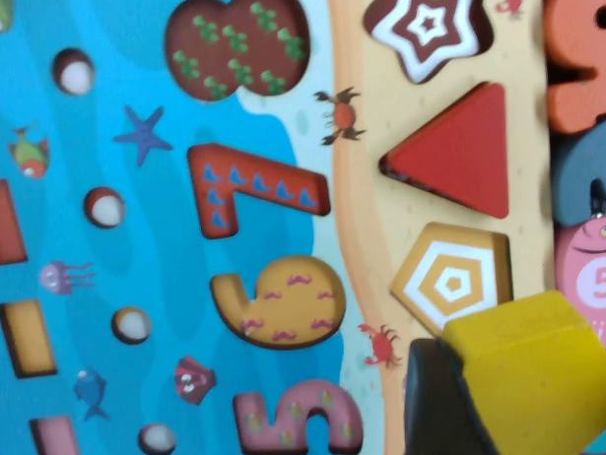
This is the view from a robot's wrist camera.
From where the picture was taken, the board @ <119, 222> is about 16.7cm away.
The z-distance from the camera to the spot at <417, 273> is 16.4cm.
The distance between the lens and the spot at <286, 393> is 17.3cm.
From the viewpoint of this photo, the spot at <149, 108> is 15.9cm away.
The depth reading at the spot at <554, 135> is 15.7cm.
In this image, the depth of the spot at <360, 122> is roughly 15.7cm.
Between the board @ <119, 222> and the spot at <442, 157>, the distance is 8.9cm.
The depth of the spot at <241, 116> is 15.7cm.
